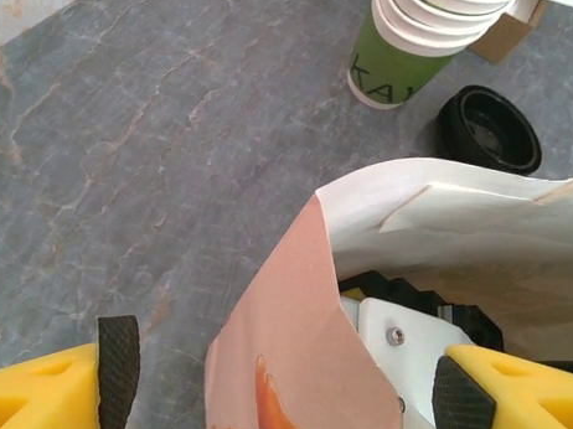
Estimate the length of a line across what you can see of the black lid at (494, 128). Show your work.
Real size ≈ 8.8 cm
Edge pixels: (437, 116), (535, 138)
Apparent size = √((535 − 437)² + (138 − 116)²) = 100 px
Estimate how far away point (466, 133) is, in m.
0.386
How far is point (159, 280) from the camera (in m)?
0.355
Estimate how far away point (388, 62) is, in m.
0.367
